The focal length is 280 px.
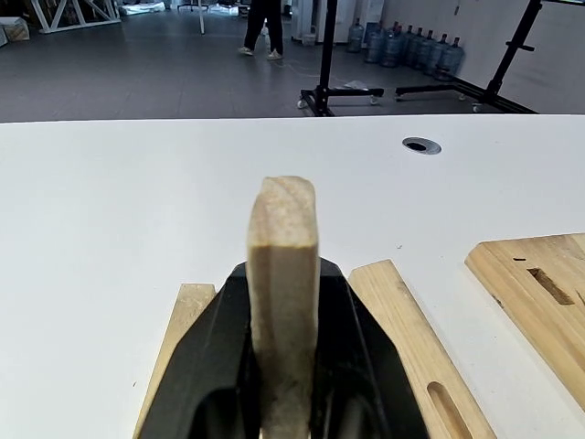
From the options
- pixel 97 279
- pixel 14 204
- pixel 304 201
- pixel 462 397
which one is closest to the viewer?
pixel 304 201

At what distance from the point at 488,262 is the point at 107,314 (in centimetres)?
30.2

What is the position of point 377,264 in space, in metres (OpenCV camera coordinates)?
(0.069, 0.020, 0.226)

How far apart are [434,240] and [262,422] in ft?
0.89

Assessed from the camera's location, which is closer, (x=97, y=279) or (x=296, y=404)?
(x=296, y=404)

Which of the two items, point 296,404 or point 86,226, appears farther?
point 86,226

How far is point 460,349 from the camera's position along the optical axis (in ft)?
0.65

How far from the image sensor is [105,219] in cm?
28.1

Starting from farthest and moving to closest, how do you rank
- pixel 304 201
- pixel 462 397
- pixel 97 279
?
pixel 97 279 → pixel 462 397 → pixel 304 201

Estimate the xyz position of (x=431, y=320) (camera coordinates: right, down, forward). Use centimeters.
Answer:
(10.8, 6.2, 21.5)

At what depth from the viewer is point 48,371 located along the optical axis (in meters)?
0.17

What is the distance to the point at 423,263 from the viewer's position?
0.849 feet

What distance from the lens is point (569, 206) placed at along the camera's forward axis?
343 millimetres

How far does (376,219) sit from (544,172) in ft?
0.98

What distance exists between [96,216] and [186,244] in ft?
0.34

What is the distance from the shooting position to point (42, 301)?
210mm

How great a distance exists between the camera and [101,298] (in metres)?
0.21

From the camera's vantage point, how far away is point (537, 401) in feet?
0.57

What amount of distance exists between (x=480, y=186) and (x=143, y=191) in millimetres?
420

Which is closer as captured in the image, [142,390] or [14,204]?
[142,390]

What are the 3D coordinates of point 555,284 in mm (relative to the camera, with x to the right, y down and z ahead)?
(202, 34, 212)

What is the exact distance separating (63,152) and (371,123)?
0.48m

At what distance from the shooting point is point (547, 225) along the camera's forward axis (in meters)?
0.31
